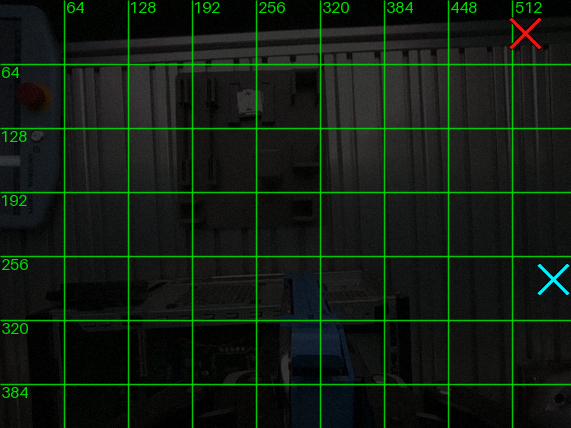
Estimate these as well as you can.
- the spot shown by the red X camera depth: 50 centimeters.
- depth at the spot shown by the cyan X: 50 centimeters.
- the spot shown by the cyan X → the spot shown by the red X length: 35 centimeters.
